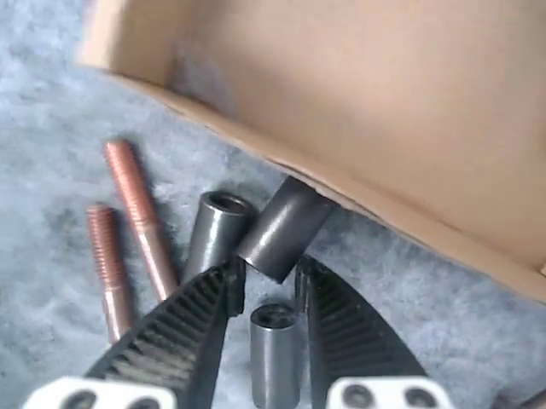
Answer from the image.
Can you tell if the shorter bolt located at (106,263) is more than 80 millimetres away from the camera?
yep

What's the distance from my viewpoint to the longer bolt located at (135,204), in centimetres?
about 13.3 centimetres

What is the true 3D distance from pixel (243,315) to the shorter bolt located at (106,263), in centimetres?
about 5.4 centimetres

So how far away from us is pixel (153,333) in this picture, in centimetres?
about 9.2 centimetres

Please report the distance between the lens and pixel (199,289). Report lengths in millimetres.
about 111 millimetres

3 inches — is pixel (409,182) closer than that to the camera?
nope

